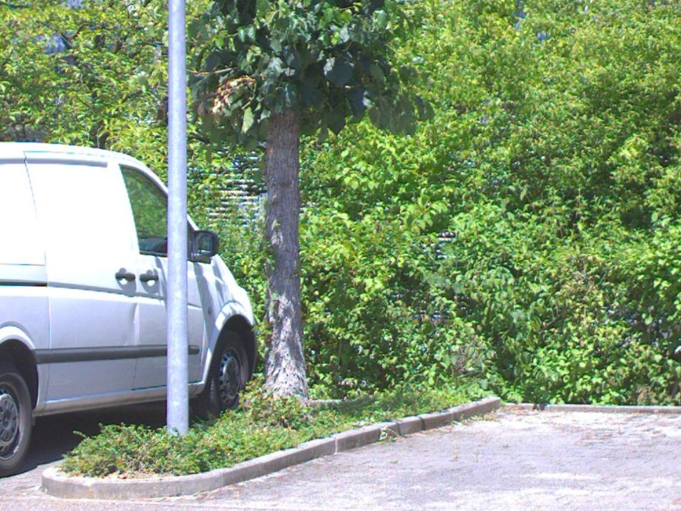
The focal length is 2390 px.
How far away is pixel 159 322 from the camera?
14985 millimetres

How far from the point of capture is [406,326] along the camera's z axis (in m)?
17.4

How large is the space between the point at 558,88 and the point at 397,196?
61.0 inches

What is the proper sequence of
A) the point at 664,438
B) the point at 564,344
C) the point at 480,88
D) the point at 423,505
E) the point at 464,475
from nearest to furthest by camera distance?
the point at 423,505 < the point at 464,475 < the point at 664,438 < the point at 564,344 < the point at 480,88

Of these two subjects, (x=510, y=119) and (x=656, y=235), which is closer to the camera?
(x=656, y=235)

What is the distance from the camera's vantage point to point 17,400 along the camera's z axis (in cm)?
1340

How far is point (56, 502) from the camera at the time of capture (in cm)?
1234

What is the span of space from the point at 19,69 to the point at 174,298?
22.7 feet

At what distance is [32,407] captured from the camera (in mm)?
13480

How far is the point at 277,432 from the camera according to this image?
14.0m

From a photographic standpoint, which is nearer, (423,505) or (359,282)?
(423,505)

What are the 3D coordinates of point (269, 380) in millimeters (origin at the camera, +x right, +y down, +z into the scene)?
(-430, 756, 14538)

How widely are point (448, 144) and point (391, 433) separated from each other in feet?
15.9

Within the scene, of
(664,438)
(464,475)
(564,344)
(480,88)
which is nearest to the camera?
(464,475)

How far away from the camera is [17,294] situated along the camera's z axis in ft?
43.9

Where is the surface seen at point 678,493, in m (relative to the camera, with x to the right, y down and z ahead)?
(1.73, 1.21, 12.23)

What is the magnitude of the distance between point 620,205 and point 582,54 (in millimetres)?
1220

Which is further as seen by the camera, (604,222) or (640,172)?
(604,222)

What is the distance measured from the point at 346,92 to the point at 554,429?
282 cm

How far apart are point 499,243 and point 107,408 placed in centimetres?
402

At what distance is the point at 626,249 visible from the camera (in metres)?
17.0

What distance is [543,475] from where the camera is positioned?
1305 cm

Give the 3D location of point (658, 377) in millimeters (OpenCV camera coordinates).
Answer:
(2245, 850, 16854)
